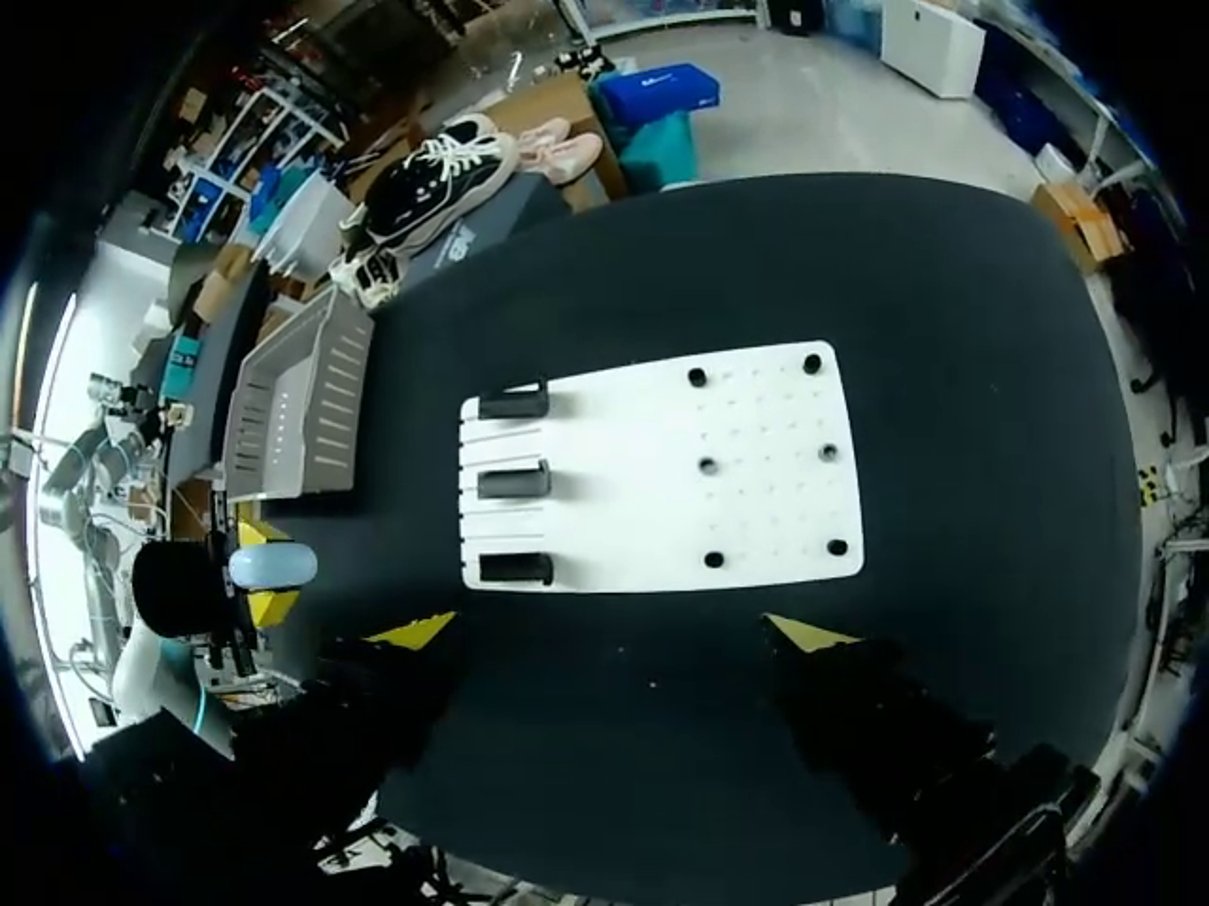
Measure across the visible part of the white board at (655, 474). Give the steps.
Physical size ≈ 15.8 cm
Opposite edges: (645, 364), (666, 590)
Size in pixels = √((666 - 645)² + (590 - 364)²) = 227 px
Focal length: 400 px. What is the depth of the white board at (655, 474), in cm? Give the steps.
Distance = focal length · physical size / size in pixels = 400 · 15.8 / 227 = 27.8 cm
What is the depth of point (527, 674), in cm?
28.6
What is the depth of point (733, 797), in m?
0.223
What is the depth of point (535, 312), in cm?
32.6
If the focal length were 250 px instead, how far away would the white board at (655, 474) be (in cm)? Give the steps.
Distance = focal length · physical size / size in pixels = 250 · 15.8 / 227 = 17.4 cm
